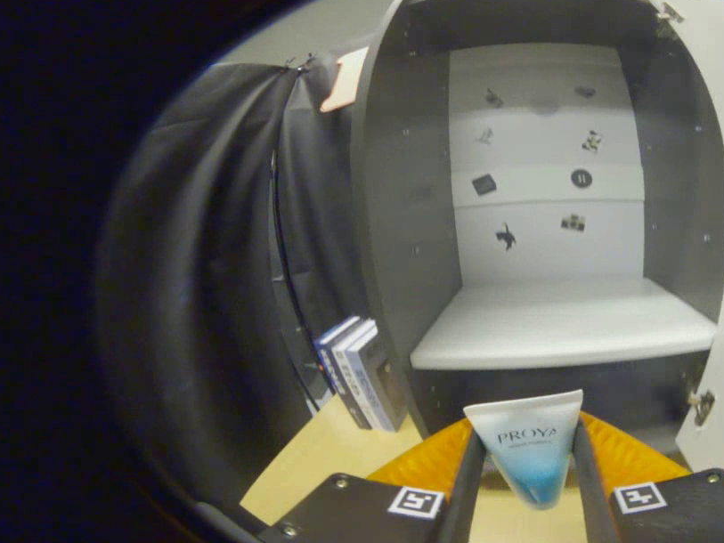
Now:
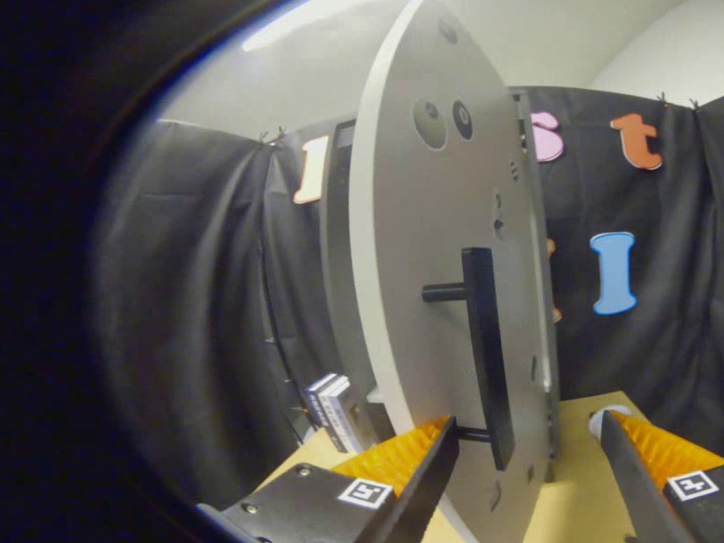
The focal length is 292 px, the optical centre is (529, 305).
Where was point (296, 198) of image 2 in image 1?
[324, 107]
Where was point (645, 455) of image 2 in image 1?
on the gripper
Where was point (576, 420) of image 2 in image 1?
hidden
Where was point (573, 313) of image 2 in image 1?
hidden
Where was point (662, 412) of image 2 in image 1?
out of view
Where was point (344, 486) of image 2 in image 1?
on the gripper
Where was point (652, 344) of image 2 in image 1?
out of view
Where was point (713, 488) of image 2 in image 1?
on the gripper
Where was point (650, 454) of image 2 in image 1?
on the gripper
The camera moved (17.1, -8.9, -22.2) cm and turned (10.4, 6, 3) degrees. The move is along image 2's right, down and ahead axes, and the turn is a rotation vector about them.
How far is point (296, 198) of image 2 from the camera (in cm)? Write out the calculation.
Match in image 1: (324, 107)
Lens distortion: too large to triangulate
Depth: about 68.4 cm
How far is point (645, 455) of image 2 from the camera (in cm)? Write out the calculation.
Match in image 1: it moves with the camera, so can't triangulate
Depth: about 10.2 cm
